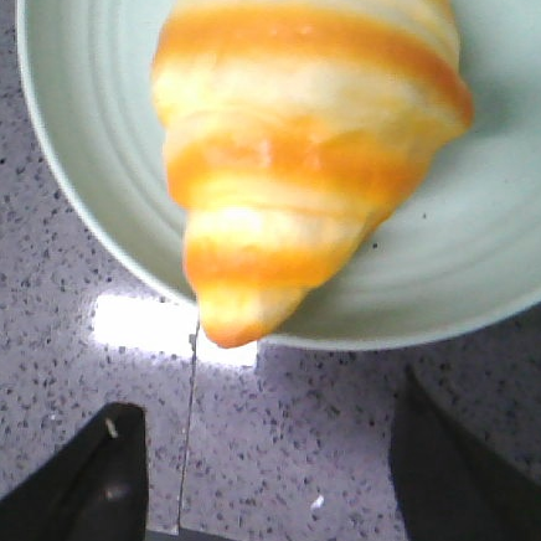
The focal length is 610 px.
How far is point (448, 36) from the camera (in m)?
0.145
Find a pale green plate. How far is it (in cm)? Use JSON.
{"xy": [536, 195], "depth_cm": 17.5}
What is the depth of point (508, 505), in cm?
7.6
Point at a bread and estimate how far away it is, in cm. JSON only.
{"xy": [308, 108], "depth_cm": 13.7}
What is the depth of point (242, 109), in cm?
14.2
